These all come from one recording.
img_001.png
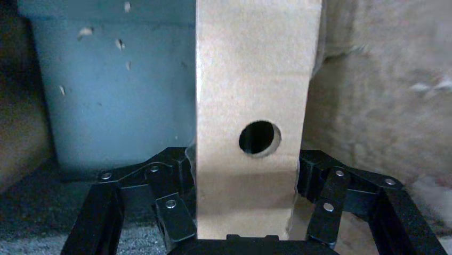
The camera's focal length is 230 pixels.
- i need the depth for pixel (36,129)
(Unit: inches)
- 9.6 inches.
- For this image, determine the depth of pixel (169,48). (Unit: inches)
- 9.6 inches.
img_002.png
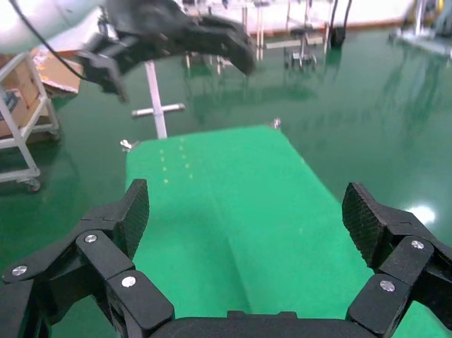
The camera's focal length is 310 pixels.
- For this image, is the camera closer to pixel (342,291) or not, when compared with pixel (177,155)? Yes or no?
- Yes.
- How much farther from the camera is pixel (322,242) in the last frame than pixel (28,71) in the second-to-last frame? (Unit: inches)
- 23.9 inches.
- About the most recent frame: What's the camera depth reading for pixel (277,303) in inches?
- 27.5 inches.
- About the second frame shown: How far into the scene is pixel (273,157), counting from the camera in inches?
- 46.1 inches.
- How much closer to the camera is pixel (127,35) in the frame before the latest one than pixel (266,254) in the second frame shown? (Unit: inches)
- 23.0 inches.
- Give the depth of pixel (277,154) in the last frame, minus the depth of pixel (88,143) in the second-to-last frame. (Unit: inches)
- 36.3 inches.
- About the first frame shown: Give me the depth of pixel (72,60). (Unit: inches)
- 9.2 inches.
